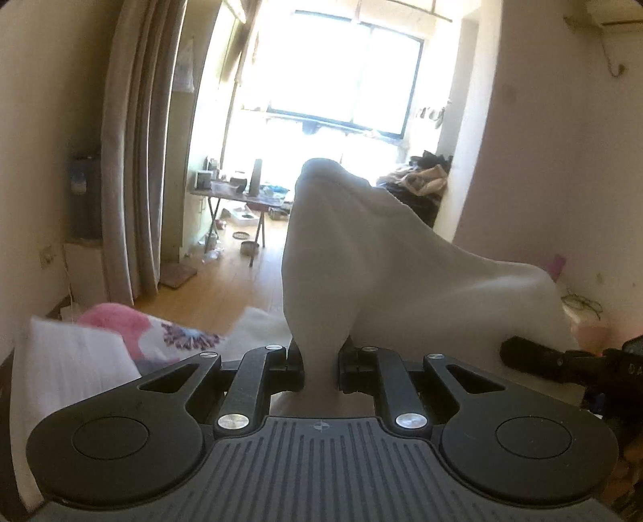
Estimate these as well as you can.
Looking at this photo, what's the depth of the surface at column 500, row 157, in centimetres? 127.8
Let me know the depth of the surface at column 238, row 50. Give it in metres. 1.715
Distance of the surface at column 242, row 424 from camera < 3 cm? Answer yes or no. No.
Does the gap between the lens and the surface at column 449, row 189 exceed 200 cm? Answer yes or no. No.
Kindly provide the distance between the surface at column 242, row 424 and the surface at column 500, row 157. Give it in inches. 64.1
